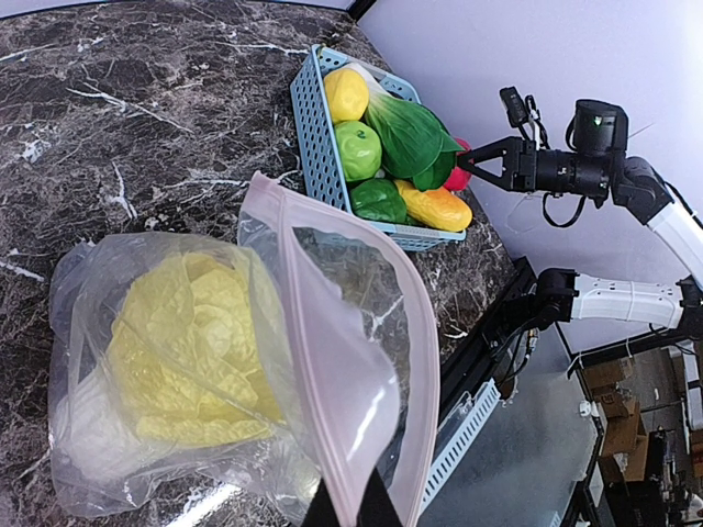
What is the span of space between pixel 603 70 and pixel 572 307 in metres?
0.45

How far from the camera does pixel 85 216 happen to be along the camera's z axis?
30.3cm

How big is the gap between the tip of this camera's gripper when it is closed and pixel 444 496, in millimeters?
445

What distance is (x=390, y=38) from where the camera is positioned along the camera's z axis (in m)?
0.80

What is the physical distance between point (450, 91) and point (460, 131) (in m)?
0.09

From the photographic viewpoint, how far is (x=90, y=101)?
13.26 inches

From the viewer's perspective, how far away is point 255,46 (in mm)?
523

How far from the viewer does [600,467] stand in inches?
91.95

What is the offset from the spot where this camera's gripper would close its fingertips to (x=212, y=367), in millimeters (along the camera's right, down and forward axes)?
(-68, -2, 87)

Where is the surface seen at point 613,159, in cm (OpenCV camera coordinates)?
(33.6, -13.0, 37.0)

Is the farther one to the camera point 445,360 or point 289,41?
point 289,41

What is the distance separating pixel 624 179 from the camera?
36.7cm

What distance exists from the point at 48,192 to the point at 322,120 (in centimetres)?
32.1

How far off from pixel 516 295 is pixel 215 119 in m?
0.62

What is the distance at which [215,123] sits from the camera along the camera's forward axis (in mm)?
431

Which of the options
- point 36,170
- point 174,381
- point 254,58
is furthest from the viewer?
point 254,58

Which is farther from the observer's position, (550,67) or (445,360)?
(550,67)

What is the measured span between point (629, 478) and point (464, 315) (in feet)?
10.62

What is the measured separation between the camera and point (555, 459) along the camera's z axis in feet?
2.01

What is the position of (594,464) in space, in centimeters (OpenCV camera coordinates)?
(64.5, 51.0, 71.5)

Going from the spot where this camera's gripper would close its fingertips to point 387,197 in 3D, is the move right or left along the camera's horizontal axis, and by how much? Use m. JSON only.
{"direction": "right", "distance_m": 0.051}

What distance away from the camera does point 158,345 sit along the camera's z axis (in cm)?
17.7

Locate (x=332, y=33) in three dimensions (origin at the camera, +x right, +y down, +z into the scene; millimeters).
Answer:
(-20, -472, 671)

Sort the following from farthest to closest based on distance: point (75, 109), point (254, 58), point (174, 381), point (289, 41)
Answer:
1. point (289, 41)
2. point (254, 58)
3. point (75, 109)
4. point (174, 381)

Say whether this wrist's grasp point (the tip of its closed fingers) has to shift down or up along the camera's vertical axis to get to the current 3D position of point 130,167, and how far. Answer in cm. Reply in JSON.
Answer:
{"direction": "up", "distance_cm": 15.7}

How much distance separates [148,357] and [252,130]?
0.36m

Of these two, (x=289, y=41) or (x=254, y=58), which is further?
(x=289, y=41)
